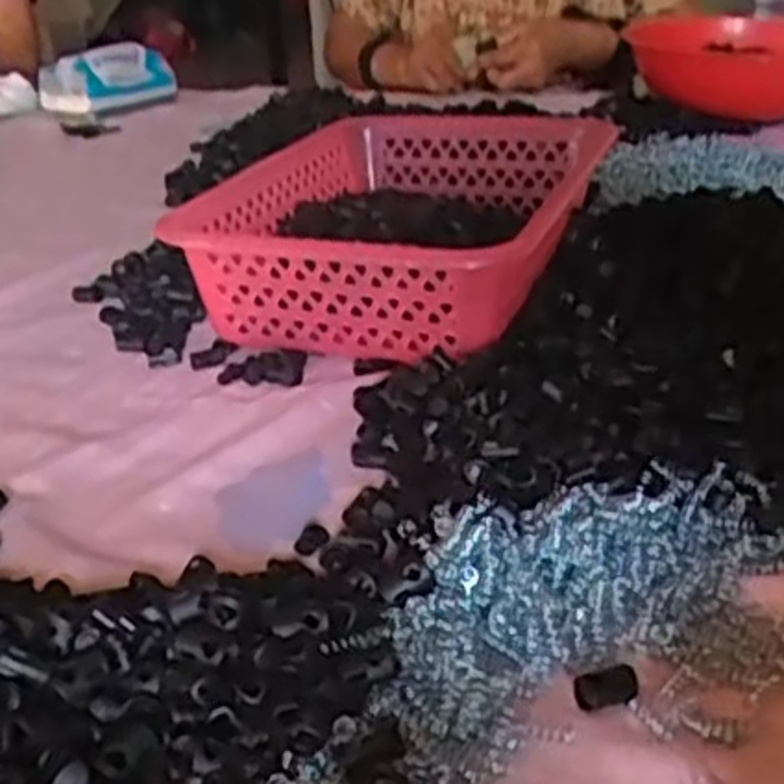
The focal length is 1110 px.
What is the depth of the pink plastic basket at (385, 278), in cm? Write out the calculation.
Edges: (154, 232), (564, 232)
Physical span ≈ 26.5 cm
Apparent span = 564 − 154 = 410 px
Depth = focal length × physical span / apparent span = 1110 × 26.5 / 410 = 71.7 cm
